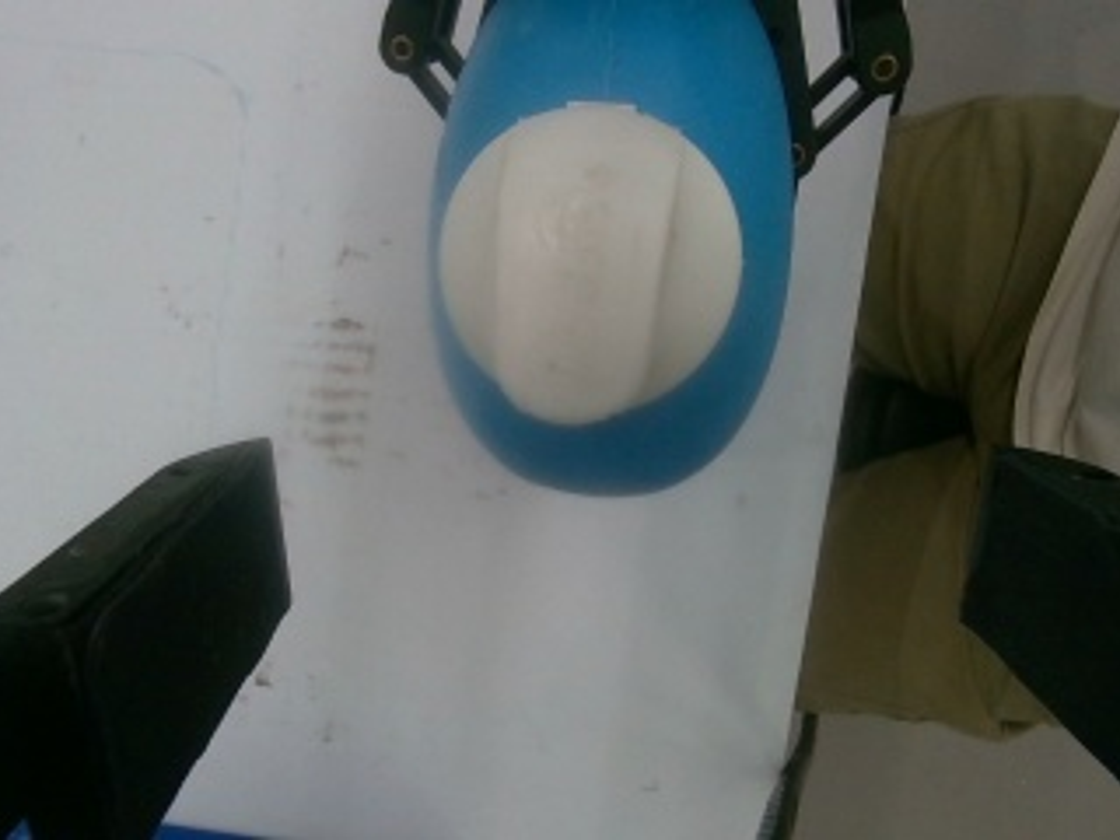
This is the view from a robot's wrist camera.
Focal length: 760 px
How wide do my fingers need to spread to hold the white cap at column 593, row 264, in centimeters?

Approximately 3.1 cm

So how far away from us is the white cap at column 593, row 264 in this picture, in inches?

Approximately 3.0 in

